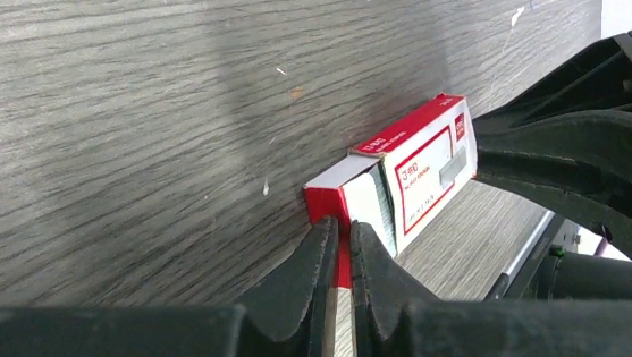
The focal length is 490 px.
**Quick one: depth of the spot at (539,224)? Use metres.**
Roughly 0.362 m from the viewpoint.

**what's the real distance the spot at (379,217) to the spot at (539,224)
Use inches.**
Looks like 10.1 in.

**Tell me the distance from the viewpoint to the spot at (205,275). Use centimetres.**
About 12.4 cm.

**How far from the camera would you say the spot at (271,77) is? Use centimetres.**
Close to 13.6 cm.

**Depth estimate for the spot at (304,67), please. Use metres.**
Close to 0.146 m.

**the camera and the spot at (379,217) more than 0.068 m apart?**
Yep

